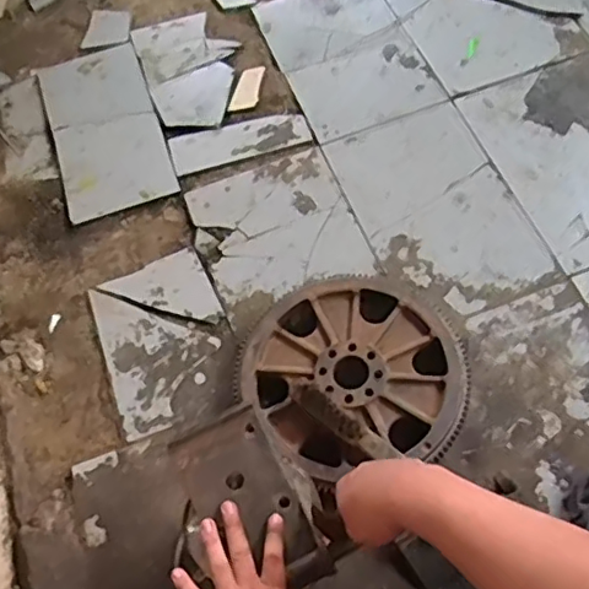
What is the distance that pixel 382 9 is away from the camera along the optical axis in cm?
126.3

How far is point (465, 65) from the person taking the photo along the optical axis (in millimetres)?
1171

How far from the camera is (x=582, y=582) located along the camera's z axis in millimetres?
436

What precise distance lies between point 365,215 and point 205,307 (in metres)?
0.30

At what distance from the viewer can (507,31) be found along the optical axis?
46.56 inches

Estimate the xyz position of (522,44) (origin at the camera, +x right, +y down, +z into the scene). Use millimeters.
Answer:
(390, -427, 1164)

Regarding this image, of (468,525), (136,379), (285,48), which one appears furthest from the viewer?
(285,48)

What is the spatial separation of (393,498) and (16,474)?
24.11 inches

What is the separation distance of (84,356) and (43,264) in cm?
18.6

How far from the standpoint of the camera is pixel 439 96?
1.16 m

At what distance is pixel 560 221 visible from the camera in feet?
3.40

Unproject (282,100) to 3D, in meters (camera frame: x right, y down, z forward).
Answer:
(-0.020, -0.342, 1.213)

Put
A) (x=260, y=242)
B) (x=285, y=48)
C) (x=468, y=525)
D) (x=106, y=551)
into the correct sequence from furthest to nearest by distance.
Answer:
(x=285, y=48), (x=260, y=242), (x=106, y=551), (x=468, y=525)

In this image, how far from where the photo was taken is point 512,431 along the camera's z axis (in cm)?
90.6

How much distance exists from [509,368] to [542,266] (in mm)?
169

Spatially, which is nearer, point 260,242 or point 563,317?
point 563,317

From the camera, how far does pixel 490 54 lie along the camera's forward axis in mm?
1171

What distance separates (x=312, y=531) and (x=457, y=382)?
11.88 inches

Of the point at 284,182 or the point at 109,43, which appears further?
the point at 109,43

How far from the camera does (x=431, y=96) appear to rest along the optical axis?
3.813 feet

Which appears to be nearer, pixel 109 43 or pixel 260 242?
pixel 260 242

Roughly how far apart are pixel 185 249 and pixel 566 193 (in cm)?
60.3

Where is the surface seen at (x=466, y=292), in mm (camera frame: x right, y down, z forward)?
(255, -3, 1002)
